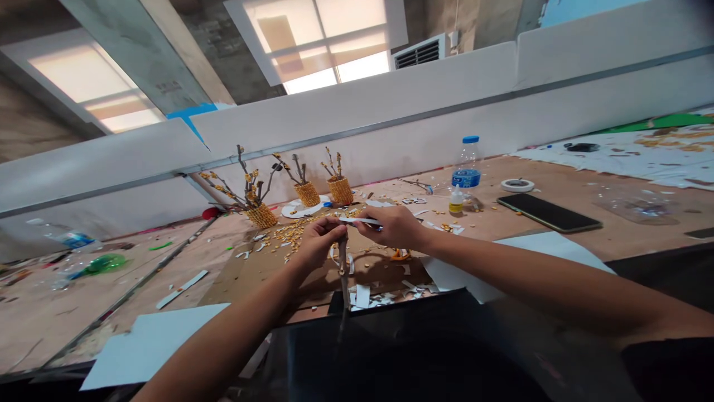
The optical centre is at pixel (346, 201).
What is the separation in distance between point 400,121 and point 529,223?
23.93 inches

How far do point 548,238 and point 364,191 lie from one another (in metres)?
0.533

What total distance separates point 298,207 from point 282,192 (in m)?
0.160

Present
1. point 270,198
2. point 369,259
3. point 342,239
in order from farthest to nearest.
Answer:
1. point 270,198
2. point 369,259
3. point 342,239

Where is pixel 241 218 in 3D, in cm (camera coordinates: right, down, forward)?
(-47.5, 10.0, 79.4)

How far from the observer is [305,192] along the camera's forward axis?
67.4cm

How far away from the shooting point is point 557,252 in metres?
0.286

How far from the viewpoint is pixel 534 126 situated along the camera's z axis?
2.488 feet

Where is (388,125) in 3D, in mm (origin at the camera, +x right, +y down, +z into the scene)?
(163, -402, 698)

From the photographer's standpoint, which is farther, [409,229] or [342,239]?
[342,239]

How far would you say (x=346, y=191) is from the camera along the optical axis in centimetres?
63.6

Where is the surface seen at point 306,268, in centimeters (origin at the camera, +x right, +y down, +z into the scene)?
(-7.3, 15.8, 31.3)

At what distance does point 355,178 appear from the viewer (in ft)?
2.672

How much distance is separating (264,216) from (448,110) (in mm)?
883

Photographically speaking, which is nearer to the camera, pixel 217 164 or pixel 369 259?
pixel 369 259

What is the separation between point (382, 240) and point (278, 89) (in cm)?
461.7

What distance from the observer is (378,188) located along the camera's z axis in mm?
738

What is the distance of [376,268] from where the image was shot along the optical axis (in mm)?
361

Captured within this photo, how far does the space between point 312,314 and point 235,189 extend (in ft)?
2.444

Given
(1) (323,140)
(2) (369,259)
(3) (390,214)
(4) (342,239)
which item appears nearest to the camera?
(3) (390,214)

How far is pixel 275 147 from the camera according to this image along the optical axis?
0.711 metres

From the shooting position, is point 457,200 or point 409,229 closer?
point 409,229

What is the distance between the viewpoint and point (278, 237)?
1.817ft
